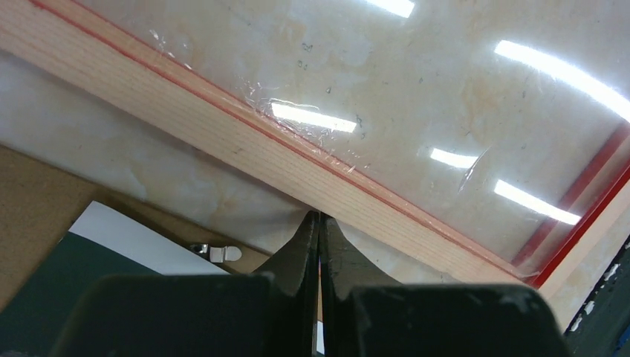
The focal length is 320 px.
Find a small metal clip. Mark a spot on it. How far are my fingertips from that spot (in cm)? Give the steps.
Where the fingertips would meet: at (320, 220), depth ≈ 14.9 cm
Small metal clip: at (215, 254), depth ≈ 14.3 cm
Ahead = object depth − fingertip depth = 14.3 − 14.9 = -0.6 cm
Right of the fingertips ≈ -4.7 cm
Down from the fingertips ≈ 1.5 cm
Total distance = √(ahead² + right² + down²) = √((-0.6)² + (-4.7)² + 1.5²) = 5.0 cm
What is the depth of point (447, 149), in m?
0.162
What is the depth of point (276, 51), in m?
0.125
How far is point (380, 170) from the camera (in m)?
0.155
